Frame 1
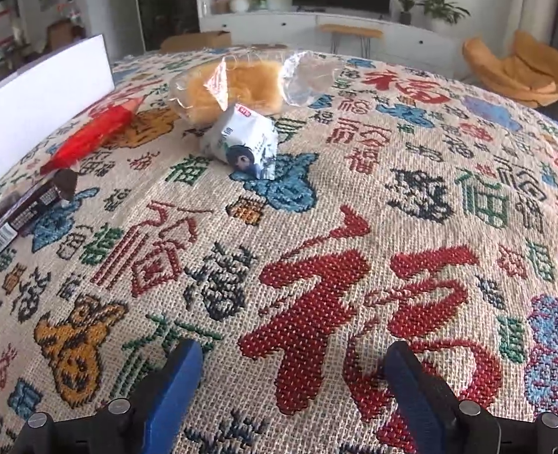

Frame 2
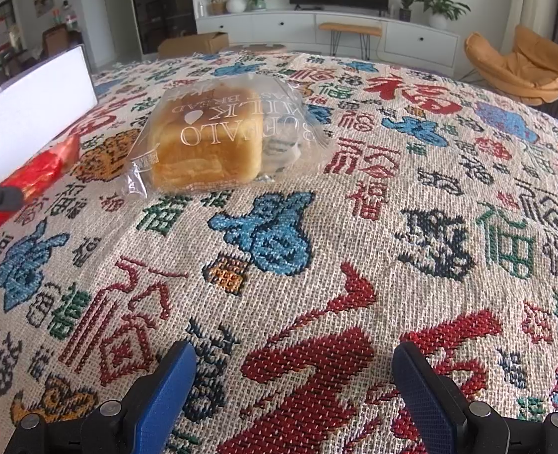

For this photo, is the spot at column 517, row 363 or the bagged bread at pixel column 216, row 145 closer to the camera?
The spot at column 517, row 363 is the nearer one.

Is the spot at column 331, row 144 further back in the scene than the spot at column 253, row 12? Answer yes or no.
No

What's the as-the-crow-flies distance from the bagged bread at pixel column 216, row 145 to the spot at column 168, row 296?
Around 0.085 metres, point to point.

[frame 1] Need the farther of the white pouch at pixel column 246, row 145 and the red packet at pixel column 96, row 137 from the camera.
My answer is the red packet.

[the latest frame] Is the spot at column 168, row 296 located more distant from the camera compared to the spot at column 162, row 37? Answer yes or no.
No

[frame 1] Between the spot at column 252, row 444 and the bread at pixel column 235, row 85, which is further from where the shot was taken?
The bread at pixel column 235, row 85 sits farther back.

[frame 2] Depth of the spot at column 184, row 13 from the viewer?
I'd say 2.479 metres.

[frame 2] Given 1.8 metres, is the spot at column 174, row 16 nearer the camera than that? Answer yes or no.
No

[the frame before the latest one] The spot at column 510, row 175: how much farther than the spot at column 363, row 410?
I'd say 0.118 metres.

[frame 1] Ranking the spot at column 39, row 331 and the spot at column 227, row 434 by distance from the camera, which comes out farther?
Looks like the spot at column 39, row 331.

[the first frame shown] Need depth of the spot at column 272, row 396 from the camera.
Roughly 0.104 metres.

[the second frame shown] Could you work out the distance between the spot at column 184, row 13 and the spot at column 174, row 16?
About 0.135 metres, straight-line.

